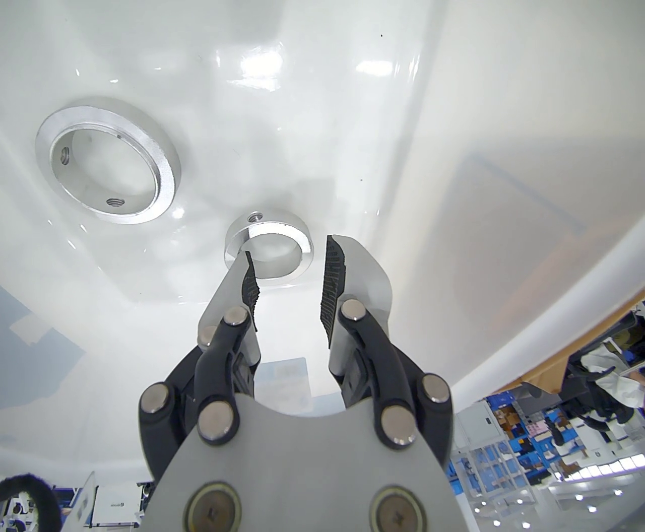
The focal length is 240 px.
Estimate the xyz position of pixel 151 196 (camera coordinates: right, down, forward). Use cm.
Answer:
(-7.5, -2.9, 11.3)

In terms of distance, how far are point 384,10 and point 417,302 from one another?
0.184 m

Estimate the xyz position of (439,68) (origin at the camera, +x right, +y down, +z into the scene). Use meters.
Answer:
(0.055, -0.081, 0.097)

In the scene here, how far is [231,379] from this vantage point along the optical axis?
0.220ft

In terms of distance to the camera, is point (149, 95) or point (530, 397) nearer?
point (149, 95)

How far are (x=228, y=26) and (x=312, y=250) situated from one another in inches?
3.99

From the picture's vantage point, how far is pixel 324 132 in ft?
0.357

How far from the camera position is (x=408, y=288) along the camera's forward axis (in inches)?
8.01

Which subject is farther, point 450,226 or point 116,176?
point 450,226

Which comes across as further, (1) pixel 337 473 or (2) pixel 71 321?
(2) pixel 71 321

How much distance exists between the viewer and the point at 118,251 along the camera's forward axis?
0.445ft

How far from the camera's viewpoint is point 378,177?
0.129 metres

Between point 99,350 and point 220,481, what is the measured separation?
8.95 inches

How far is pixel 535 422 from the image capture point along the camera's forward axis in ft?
11.094

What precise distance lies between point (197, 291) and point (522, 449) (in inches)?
210.44

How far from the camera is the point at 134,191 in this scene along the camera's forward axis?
11.4 cm

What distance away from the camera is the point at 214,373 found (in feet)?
0.224

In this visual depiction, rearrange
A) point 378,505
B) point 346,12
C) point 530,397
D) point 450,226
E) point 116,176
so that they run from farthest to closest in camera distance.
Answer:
point 530,397, point 450,226, point 116,176, point 346,12, point 378,505

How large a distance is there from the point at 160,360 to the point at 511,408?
5558 millimetres

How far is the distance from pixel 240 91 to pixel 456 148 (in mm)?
111

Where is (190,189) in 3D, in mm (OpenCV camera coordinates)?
(-59, -34, 118)

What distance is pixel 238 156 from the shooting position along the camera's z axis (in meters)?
0.110

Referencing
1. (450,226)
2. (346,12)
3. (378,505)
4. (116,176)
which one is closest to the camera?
(378,505)
